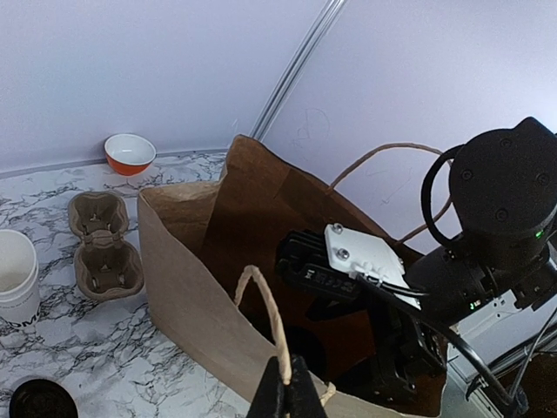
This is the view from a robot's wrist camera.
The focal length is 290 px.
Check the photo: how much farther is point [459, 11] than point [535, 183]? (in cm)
40.7 cm
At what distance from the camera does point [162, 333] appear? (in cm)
39.2 cm
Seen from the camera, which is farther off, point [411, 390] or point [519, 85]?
point [519, 85]
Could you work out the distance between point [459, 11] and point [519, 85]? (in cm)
22.8 cm
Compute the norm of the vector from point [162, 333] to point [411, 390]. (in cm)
36.2 cm
